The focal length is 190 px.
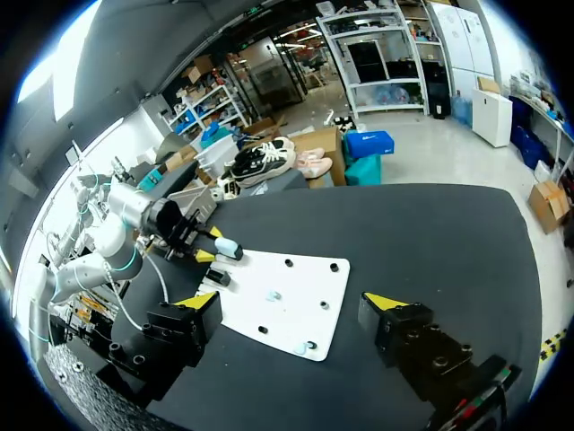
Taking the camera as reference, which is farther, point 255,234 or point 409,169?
point 409,169

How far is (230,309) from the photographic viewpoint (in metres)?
0.30

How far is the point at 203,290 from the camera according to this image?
0.36m

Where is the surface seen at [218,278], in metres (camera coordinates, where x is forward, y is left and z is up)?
(0.330, 0.137, -0.101)

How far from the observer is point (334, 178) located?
3.700 feet

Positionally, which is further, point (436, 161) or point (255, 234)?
point (436, 161)

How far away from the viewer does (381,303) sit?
0.265 ft

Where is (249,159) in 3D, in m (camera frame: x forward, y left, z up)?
(0.809, 0.187, 0.300)

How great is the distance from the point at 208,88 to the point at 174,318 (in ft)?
13.25

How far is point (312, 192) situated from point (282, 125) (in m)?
3.43

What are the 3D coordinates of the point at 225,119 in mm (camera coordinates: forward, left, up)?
(3161, 1289, 2085)

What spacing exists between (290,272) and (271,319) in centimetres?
8.5

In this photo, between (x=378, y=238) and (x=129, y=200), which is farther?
(x=129, y=200)

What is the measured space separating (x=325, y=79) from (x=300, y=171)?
526.8 cm

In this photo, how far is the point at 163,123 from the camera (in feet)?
11.92

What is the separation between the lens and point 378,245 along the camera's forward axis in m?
0.28

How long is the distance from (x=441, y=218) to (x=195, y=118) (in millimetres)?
4508

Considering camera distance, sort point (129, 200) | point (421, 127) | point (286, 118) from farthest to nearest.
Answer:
1. point (286, 118)
2. point (421, 127)
3. point (129, 200)

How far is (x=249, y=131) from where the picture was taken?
8.799ft

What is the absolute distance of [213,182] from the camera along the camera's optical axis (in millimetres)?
1825

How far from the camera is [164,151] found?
3.12m

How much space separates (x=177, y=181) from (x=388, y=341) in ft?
5.14

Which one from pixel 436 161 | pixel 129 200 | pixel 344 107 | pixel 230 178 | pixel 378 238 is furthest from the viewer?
pixel 344 107
